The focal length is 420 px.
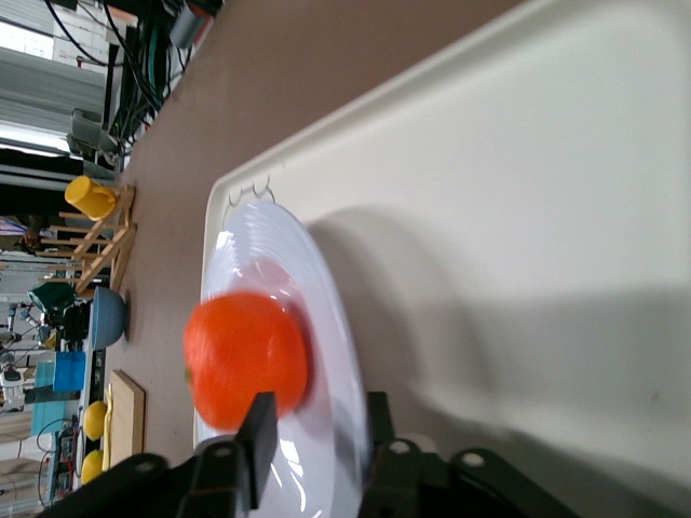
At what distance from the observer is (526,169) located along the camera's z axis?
5.53 inches

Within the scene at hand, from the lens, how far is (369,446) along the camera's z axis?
12.8 cm

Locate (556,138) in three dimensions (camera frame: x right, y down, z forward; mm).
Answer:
(66, -39, 132)

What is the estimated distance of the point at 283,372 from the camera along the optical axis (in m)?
0.198

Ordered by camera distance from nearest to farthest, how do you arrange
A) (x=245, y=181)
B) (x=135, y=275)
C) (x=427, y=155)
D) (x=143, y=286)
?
(x=427, y=155) < (x=245, y=181) < (x=143, y=286) < (x=135, y=275)

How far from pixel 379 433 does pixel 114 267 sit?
956mm

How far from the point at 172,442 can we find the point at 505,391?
0.481 metres

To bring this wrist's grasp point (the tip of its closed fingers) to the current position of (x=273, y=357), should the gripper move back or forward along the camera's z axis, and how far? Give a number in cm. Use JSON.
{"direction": "forward", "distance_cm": 3.4}

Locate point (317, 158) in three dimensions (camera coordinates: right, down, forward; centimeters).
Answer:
(-1.9, -6.3, 25.8)

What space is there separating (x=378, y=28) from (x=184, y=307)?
1.300 ft

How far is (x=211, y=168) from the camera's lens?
0.451 metres

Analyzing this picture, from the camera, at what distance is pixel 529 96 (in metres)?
0.141

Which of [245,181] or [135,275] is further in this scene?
[135,275]

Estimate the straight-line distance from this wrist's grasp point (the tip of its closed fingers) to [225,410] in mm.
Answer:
55

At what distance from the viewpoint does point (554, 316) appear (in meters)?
0.129

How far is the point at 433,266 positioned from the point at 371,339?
52 millimetres

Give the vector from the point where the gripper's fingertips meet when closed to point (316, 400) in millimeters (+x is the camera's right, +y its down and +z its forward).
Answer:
(-5, 9, 42)

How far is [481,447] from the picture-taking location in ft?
0.484

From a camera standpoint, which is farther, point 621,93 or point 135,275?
point 135,275

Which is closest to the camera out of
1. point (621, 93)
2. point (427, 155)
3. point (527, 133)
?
point (621, 93)

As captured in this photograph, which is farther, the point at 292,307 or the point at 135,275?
the point at 135,275

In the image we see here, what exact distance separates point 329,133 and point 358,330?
11.5cm

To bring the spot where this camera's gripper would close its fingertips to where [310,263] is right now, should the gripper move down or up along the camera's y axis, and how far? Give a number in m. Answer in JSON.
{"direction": "up", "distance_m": 0.058}

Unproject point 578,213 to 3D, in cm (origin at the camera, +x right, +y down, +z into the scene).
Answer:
(6.9, -1.4, 12.5)

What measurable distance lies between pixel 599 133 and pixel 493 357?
3.10 inches

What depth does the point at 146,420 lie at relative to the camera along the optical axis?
0.636 m

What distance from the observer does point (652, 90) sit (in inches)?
4.33
